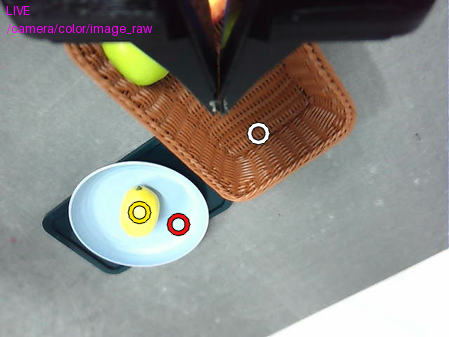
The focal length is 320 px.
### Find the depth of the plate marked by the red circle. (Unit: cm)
52 cm.

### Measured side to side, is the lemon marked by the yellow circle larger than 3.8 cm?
Yep.

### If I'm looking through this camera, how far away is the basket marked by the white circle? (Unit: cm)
44 cm.

